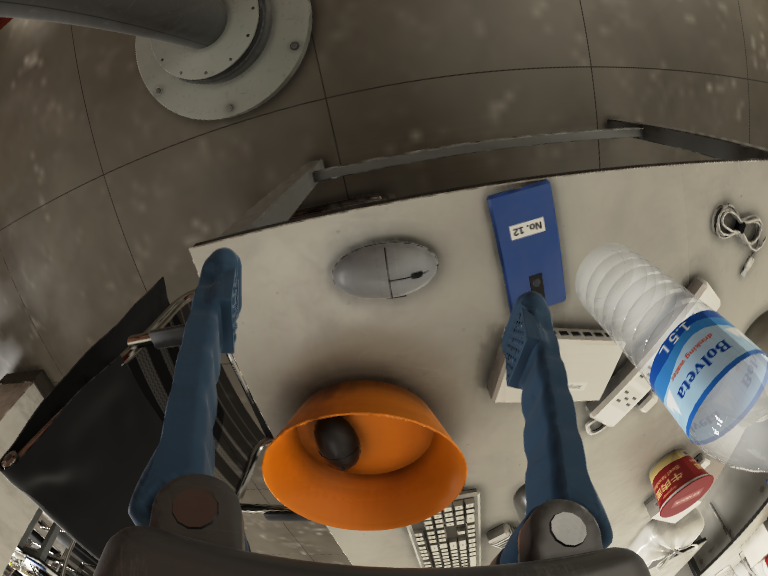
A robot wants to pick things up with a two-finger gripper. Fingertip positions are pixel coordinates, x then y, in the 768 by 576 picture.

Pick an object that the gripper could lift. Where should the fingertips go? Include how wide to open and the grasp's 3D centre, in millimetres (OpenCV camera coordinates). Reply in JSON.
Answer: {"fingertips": [[352, 242], [419, 291]], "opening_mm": 90, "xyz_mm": [3, -21, 405]}

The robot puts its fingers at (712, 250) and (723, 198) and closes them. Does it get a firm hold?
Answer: No

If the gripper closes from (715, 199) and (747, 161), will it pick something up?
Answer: No

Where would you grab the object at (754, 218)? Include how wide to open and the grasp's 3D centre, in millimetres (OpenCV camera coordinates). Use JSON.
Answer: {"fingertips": [[731, 242], [742, 209]], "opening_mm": 52, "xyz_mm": [503, -88, 386]}

